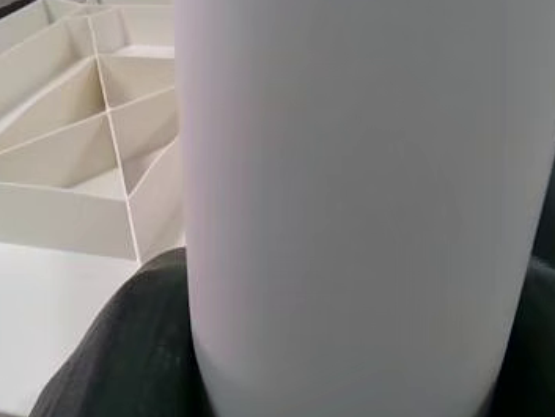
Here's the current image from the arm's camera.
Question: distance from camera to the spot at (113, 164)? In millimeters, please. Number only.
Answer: 347

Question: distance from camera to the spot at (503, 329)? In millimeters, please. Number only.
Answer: 62

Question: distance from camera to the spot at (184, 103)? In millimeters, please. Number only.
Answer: 58

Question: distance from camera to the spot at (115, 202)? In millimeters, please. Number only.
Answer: 277

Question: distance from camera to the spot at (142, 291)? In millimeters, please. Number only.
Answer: 70

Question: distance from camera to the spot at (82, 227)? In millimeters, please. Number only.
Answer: 286

